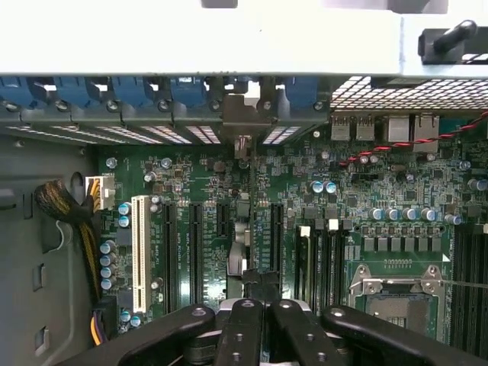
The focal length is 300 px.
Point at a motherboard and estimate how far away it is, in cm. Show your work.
Location: (358, 234)
Edge pixels: (101, 224), (456, 235)
Size in the image = √((456 - 101)² + (235 - 224)²) = 355 px
True size ≈ 27.5 cm
Depth = focal length × true size / size in the image = 300 × 27.5 / 355 = 23.2 cm
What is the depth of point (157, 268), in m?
0.230
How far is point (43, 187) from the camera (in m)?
0.164
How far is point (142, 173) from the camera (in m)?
0.228
